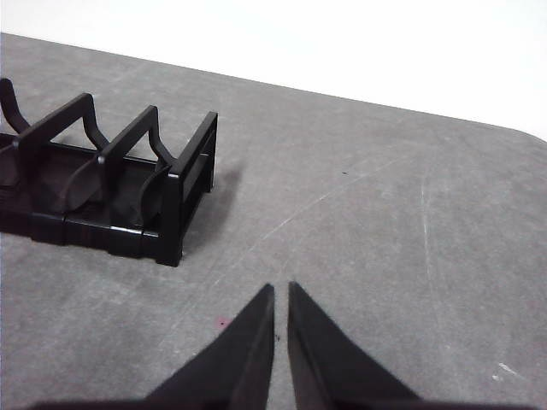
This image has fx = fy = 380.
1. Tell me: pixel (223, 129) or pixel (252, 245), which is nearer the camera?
pixel (252, 245)
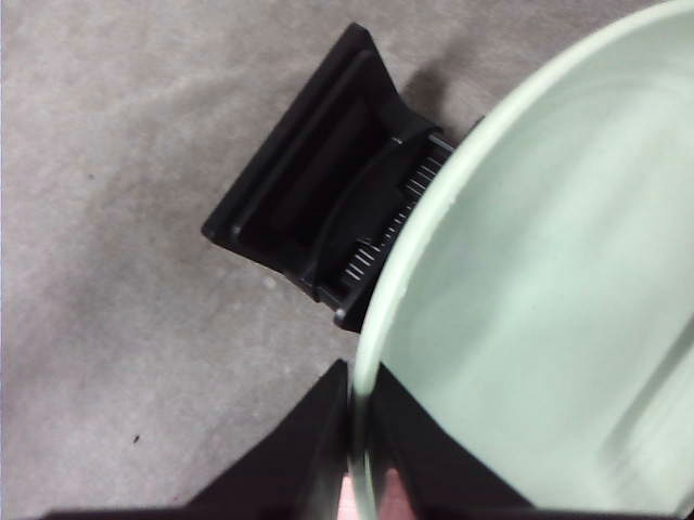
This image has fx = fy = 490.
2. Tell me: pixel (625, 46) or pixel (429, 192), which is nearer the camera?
pixel (429, 192)
